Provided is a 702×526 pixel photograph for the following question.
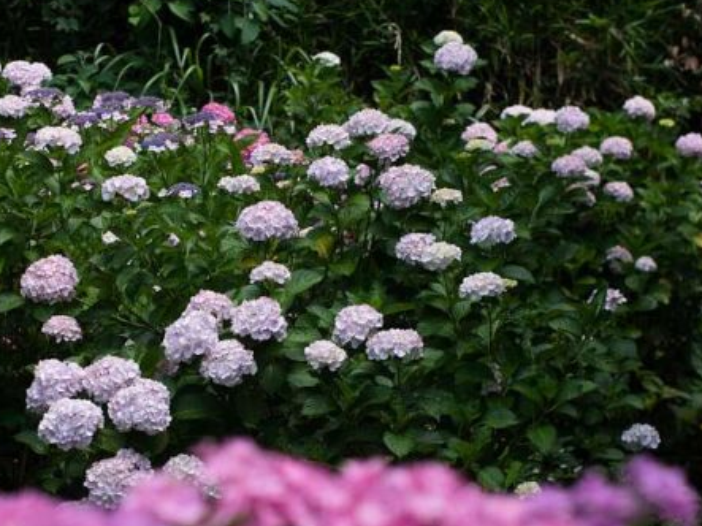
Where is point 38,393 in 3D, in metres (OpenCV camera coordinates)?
(-0.65, 0.27, 3.58)

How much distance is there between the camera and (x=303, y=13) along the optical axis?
7829mm

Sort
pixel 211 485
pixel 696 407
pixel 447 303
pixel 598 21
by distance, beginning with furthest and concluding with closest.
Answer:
1. pixel 598 21
2. pixel 696 407
3. pixel 447 303
4. pixel 211 485

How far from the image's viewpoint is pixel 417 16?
26.2 ft

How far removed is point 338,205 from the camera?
14.2 feet

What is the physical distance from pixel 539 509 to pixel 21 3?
22.7 ft

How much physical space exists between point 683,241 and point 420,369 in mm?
1599

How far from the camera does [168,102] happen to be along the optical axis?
6859 millimetres

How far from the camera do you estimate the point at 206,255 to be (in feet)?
13.4

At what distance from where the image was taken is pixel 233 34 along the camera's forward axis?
24.6 feet

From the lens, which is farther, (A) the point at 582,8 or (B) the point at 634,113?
(A) the point at 582,8

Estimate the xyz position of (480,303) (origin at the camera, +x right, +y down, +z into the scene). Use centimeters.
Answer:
(31, 10, 416)

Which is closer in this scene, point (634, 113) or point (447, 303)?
point (447, 303)

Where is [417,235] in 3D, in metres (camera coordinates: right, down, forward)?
(0.15, -0.06, 4.09)

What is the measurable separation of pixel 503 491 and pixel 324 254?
2.44ft

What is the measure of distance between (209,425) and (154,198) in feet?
2.95

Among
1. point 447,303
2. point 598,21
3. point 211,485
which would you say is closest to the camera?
point 211,485

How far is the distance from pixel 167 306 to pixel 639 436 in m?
1.42

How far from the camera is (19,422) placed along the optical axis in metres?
4.03

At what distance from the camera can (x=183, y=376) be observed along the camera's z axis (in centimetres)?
375

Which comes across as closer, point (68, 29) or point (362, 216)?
point (362, 216)

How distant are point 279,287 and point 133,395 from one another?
582 millimetres

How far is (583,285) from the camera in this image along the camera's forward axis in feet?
16.1
